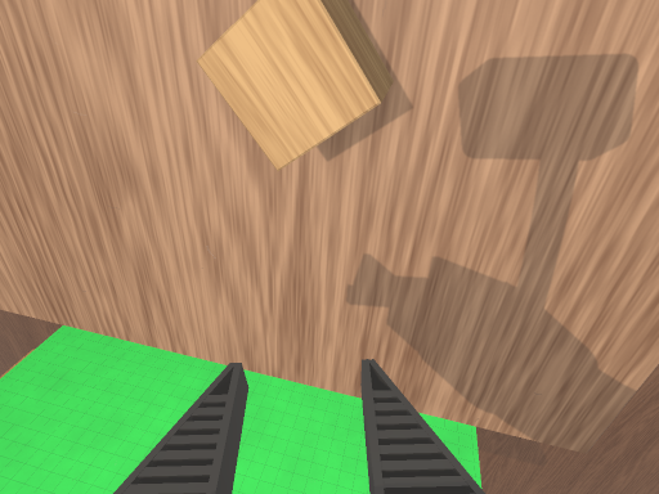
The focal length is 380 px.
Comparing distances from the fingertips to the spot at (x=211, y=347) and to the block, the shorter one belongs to the block.
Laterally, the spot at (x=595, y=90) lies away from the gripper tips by 12.2 cm right.
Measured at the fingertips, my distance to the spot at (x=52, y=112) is 22.7 cm.
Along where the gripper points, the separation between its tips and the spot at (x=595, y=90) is 9.5 cm.
